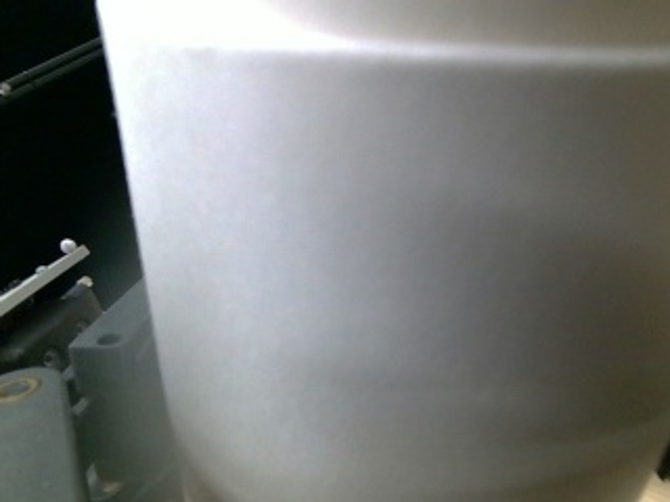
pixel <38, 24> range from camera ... 101 centimeters
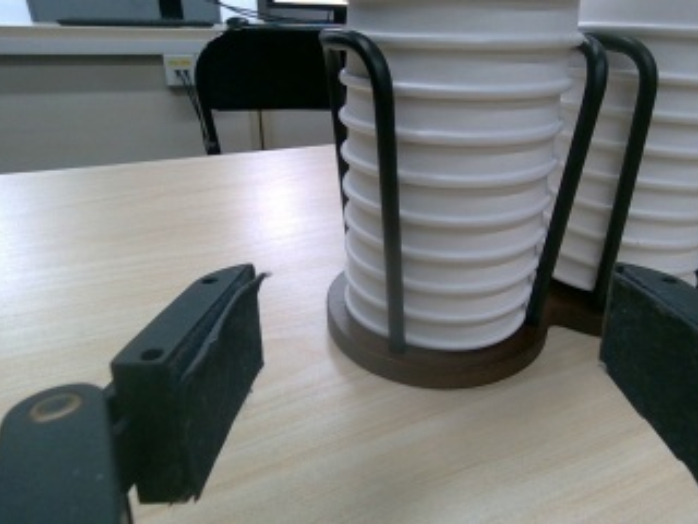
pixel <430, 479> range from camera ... 15 centimeters
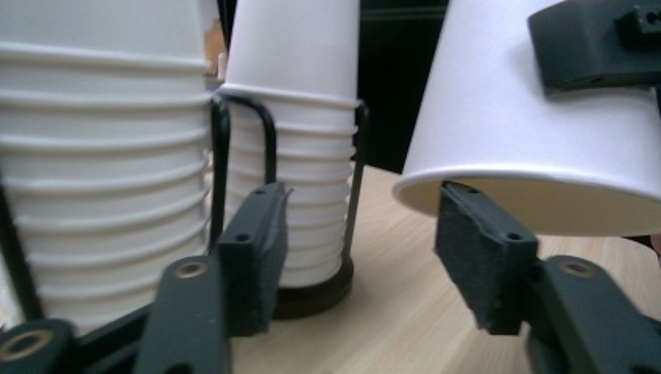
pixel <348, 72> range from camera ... 20 centimeters
